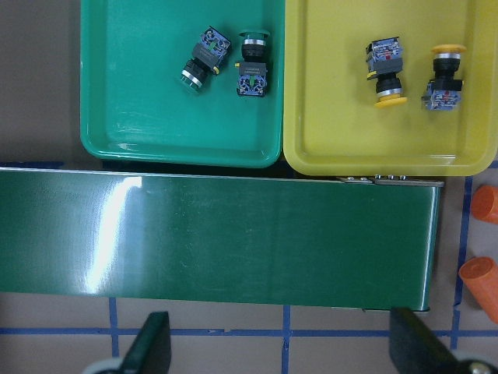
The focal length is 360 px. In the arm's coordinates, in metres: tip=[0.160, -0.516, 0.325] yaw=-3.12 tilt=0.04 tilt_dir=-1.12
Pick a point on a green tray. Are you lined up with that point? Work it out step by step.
Green tray: at (138, 113)
Where the gripper would land: (265, 220)
Offset right in the picture ≈ -0.161 m
Offset up in the picture ≈ 0.134 m
Picture right, in the arm's axes = (cos(yaw), sin(yaw)) = (cos(-3.12), sin(-3.12)) = (-1.000, -0.022)
Picture up, in the arm's axes = (-sin(yaw), cos(yaw)) = (0.022, -1.000)
Move = offset right × picture right + offset up × picture up = -0.161 × (-1.000, -0.022) + 0.134 × (0.022, -1.000) = (0.164, -0.130) m
Goal = tip + move = (0.160, -0.516) + (0.164, -0.130) = (0.324, -0.646) m
Length of the move = √(0.164² + (-0.130)²) = 0.209 m
Lined up (within 0.02 m)? 0.209 ≥ 0.02, so no
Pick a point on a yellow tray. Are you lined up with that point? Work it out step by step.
Yellow tray: at (336, 134)
Where the gripper would land: (265, 220)
Offset right in the picture ≈ 0.095 m
Offset up in the picture ≈ 0.101 m
Picture right, in the arm's axes = (cos(yaw), sin(yaw)) = (cos(-3.12), sin(-3.12)) = (-1.000, -0.022)
Picture up, in the arm's axes = (-sin(yaw), cos(yaw)) = (0.022, -1.000)
Move = offset right × picture right + offset up × picture up = 0.095 × (-1.000, -0.022) + 0.101 × (0.022, -1.000) = (-0.093, -0.103) m
Goal = tip + move = (0.160, -0.516) + (-0.093, -0.103) = (0.067, -0.619) m
Length of the move = √((-0.093)² + (-0.103)²) = 0.139 m
Lined up (within 0.02 m)? 0.139 ≥ 0.02, so no
